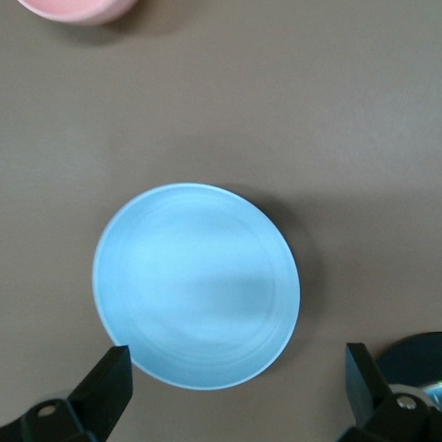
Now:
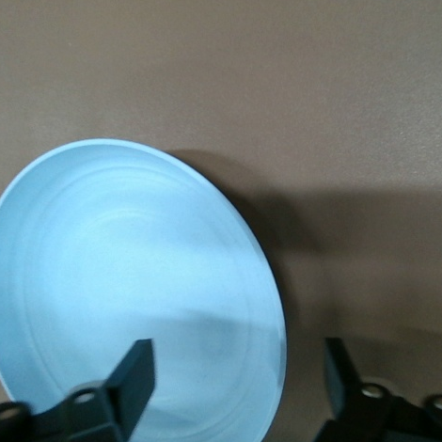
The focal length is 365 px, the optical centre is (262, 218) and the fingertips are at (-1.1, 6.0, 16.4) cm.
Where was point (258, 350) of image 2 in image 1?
[280, 294]
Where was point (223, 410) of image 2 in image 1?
[261, 332]
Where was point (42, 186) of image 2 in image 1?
[133, 215]
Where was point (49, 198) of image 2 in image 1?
[136, 222]
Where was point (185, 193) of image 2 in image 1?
[227, 207]
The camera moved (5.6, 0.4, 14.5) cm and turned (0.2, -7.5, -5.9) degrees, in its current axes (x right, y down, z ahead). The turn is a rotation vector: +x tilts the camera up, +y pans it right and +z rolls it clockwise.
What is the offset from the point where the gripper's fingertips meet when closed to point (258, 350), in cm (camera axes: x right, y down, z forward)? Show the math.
Same point in image 1: (280, 294)
Lens distortion: small
Without the rotation = (280, 294) rotated by (-0.2, 7.5, 5.9) degrees = (320, 300)
Shift in x = 320 − 258 = 62 px
Pixels from centre = 320 − 262 = 58 px
Depth = (focal length × move right − pixels from centre × move ahead) ÷ shift = (365 × 5.6 − 58 × 14.5) ÷ 62 = (2044 − 841) ÷ 62 = 1203 ÷ 62 = 19.4 cm
Right of the camera = (x − centre x) × depth ÷ focal length = (258 − 262) × 19.4 ÷ 365 = -0.2 cm
Down from the camera = (y − centre y) × depth ÷ focal length = (350 − 218) × 19.4 ÷ 365 = 7.0 cm
Offset = (right, down, depth) − fingertips = (-0.2, 7.0, 19.4) − (-1.1, 6.0, 16.4) = (0.9, 1.0, 3.0) cm
Would the fingertips close on that exact spot? no
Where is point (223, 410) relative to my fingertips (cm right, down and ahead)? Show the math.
Same point in image 1: (261, 332)
Lens distortion: small
Without the rotation = (261, 332) rotated by (-0.2, 7.5, 5.9) degrees = (297, 336)
Shift in x = 297 − 223 = 74 px
Pixels from centre = 297 − 262 = 35 px
Depth = (focal length × move right − pixels from centre × move ahead) ÷ shift = (365 × 5.6 − 35 × 14.5) ÷ 74 = (2044 − 507.5) ÷ 74 = 1536.5 ÷ 74 = 20.8 cm
Right of the camera = (x − centre x) × depth ÷ focal length = (223 − 262) × 20.8 ÷ 365 = -2.2 cm
Down from the camera = (y − centre y) × depth ÷ focal length = (410 − 218) × 20.8 ÷ 365 = 10.9 cm
Offset = (right, down, depth) − fingertips = (-2.2, 10.9, 20.8) − (-1.1, 6.0, 16.4) = (-1.1, 4.9, 4.4) cm
Would the fingertips close on that exact spot? no
